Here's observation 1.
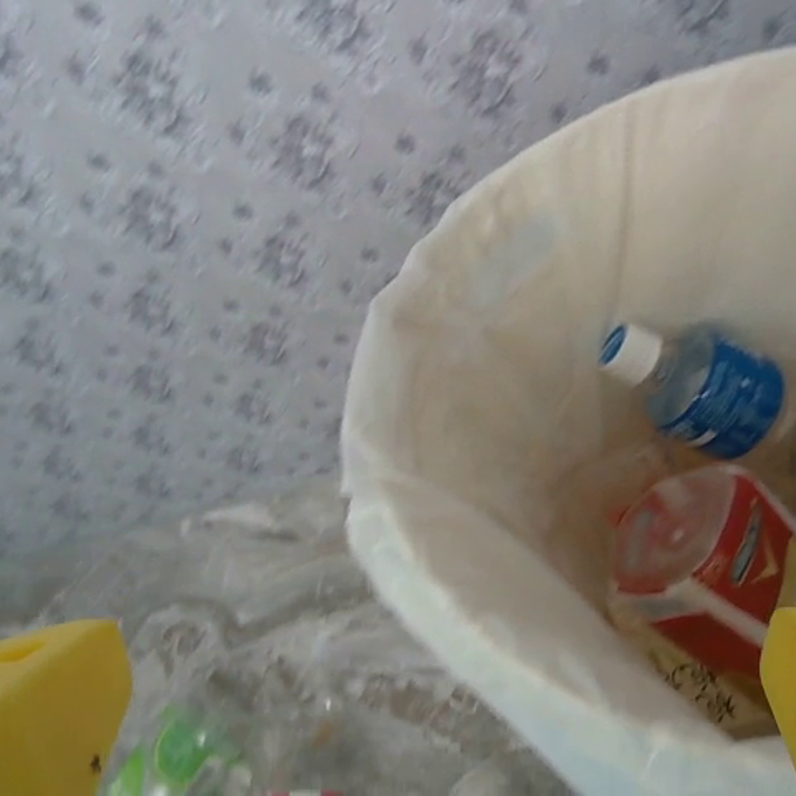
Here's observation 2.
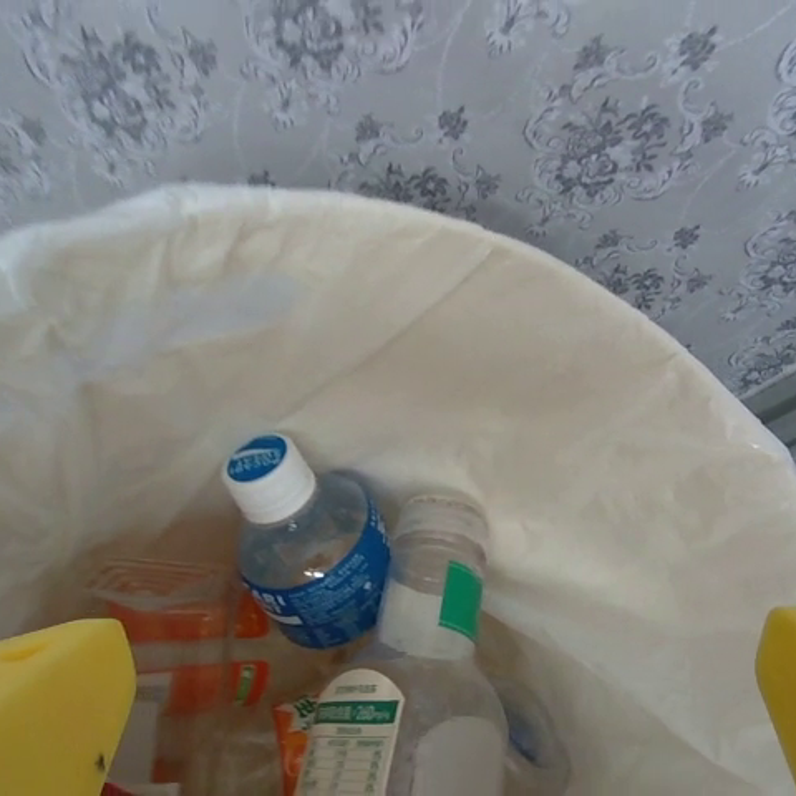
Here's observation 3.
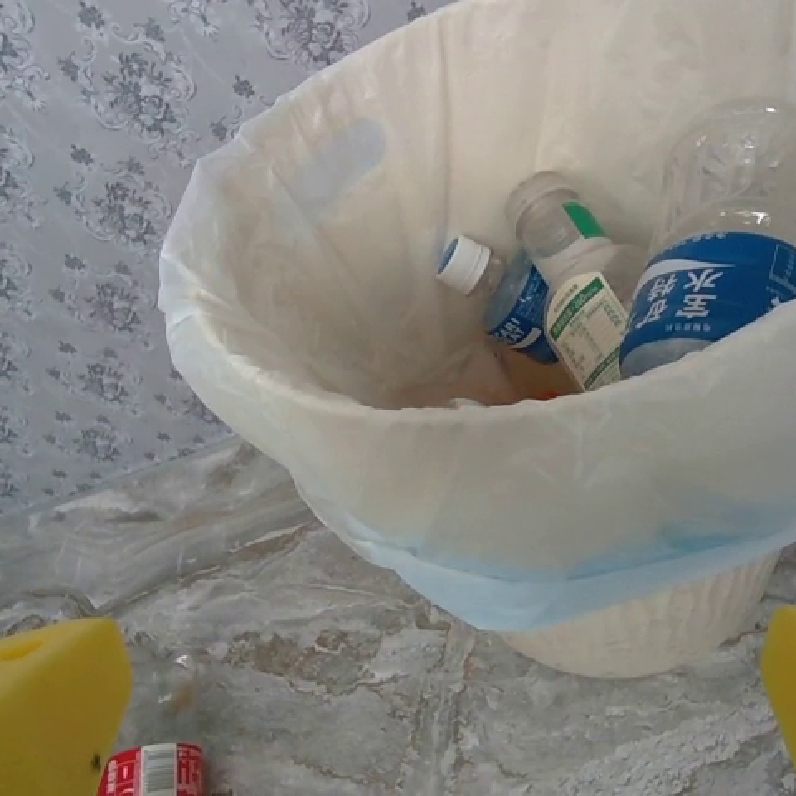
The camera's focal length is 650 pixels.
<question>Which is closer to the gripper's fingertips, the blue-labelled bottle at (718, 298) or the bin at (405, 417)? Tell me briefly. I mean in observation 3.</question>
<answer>closer: the bin</answer>
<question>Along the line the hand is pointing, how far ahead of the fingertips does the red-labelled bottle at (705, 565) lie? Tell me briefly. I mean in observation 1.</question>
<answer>Looks like 5.2 inches.</answer>
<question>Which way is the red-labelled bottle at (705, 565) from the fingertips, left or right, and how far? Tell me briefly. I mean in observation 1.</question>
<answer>Just about 4.1 inches right.</answer>
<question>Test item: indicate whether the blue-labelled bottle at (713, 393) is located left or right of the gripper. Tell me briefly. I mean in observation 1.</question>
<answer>Going by the photo, right.</answer>
